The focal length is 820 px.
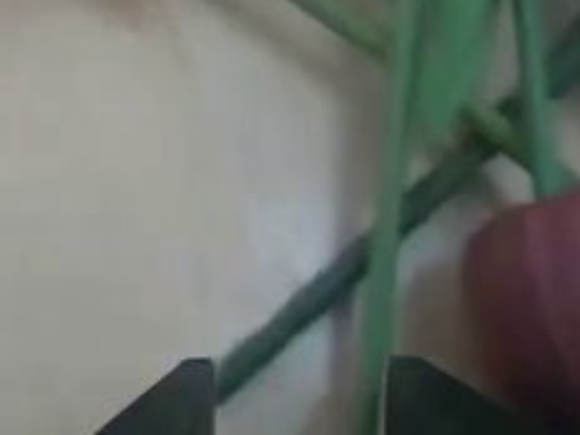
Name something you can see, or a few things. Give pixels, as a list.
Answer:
- thin green stem (367, 418)

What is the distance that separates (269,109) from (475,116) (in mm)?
33

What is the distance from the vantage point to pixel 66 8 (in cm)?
13.3

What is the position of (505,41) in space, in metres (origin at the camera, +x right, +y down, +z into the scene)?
(0.036, -0.030, 0.144)

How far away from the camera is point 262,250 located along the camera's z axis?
0.13 metres

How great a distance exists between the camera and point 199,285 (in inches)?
4.89

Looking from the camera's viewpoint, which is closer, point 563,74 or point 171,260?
point 171,260

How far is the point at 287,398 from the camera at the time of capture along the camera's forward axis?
12.2 centimetres

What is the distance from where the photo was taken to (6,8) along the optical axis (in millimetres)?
131

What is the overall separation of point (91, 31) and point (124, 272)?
0.04 metres

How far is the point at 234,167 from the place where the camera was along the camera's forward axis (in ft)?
0.43

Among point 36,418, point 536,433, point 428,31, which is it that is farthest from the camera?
point 428,31

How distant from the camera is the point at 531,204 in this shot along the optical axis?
0.384 ft

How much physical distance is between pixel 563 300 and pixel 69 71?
0.08m

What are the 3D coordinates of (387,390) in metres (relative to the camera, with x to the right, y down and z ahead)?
(0.012, 0.023, 0.106)

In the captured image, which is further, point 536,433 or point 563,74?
point 563,74

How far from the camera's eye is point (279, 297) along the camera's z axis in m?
0.13
